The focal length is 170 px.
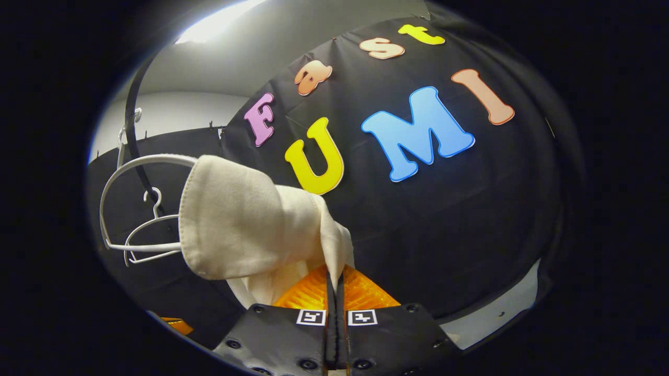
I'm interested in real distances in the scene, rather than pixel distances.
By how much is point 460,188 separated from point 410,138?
0.27 m

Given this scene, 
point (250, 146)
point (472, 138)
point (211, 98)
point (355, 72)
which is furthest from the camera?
point (211, 98)

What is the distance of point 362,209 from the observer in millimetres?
639

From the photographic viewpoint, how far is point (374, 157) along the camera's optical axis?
586mm

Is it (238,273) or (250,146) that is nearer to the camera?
(238,273)

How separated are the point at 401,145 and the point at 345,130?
229 mm

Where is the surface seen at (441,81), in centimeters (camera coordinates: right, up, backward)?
(39.3, 46.6, -39.2)

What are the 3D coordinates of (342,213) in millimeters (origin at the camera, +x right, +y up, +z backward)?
(28, -100, -682)

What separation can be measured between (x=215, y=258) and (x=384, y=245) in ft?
2.08

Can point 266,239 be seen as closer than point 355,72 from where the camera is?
Yes

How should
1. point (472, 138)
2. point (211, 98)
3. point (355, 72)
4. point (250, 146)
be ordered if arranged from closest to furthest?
point (472, 138) < point (355, 72) < point (250, 146) < point (211, 98)

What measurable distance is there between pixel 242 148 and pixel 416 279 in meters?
1.28

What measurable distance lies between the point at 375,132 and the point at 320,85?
1.277 ft

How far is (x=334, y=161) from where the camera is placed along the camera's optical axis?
66.1 cm

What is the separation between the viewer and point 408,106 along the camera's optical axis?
0.49m

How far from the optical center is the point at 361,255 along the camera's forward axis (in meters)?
0.68

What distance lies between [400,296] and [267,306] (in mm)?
827

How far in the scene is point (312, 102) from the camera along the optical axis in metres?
0.67

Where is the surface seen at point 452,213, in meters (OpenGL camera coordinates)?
(0.414, -0.088, -0.487)

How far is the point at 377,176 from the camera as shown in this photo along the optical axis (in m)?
0.59

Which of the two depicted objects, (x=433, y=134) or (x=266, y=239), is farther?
(x=433, y=134)

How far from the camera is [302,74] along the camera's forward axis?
2.191 ft

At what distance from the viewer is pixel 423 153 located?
50.2 centimetres
